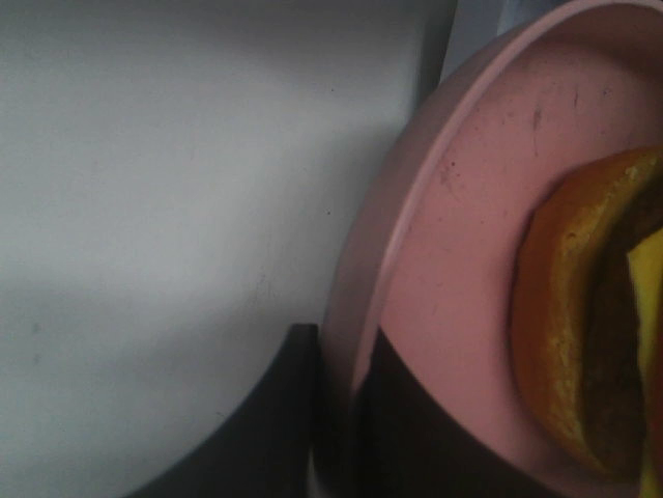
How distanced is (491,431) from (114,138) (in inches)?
6.10

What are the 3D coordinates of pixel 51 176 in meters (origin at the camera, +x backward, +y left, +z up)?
(-0.170, 0.091, 0.017)

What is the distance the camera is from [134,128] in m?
0.183

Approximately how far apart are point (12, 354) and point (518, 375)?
160 mm

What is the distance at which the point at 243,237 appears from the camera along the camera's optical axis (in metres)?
0.209

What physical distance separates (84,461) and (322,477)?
0.123 meters

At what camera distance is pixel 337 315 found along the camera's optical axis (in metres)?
0.103

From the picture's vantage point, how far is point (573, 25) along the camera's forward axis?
136mm

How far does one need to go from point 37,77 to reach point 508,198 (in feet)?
0.498

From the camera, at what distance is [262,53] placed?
20.7 cm

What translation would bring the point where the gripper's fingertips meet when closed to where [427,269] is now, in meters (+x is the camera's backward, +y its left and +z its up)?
(-0.021, -0.026, 0.020)

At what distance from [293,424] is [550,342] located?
9.7cm

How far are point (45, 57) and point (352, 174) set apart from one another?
0.126 metres

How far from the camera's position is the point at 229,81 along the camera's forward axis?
0.658 ft

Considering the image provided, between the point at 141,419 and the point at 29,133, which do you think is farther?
the point at 141,419

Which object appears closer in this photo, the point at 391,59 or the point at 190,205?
the point at 190,205

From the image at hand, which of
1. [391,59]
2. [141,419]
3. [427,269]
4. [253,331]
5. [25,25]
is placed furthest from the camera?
[391,59]

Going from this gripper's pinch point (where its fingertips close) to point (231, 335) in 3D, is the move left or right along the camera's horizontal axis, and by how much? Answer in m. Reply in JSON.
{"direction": "left", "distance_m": 0.041}

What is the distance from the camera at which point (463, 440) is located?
73mm

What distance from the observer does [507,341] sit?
0.162 meters

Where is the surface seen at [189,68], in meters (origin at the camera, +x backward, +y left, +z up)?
(-0.192, 0.052, 0.059)

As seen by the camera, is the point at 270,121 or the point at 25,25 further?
the point at 270,121

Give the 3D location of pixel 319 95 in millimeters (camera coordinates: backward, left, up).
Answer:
(-223, 5, 57)

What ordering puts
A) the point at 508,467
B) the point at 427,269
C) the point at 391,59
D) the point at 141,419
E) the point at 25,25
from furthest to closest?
1. the point at 391,59
2. the point at 141,419
3. the point at 25,25
4. the point at 427,269
5. the point at 508,467

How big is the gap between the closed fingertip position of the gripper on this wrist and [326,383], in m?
0.021

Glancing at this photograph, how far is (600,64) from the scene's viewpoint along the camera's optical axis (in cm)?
15.5

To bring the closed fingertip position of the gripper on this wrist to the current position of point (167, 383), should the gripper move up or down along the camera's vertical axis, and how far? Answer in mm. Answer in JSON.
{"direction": "down", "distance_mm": 27}
